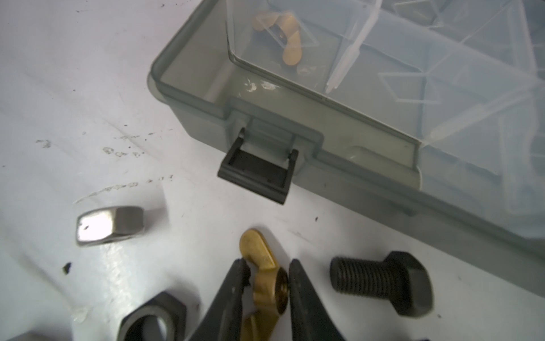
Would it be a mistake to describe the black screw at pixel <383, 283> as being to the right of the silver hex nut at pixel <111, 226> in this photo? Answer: No
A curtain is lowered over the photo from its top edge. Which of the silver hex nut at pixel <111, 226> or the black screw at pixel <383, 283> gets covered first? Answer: The silver hex nut
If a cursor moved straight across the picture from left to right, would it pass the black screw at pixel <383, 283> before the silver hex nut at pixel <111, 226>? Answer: No
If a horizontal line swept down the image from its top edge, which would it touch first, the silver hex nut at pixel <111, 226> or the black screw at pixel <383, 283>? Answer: The silver hex nut
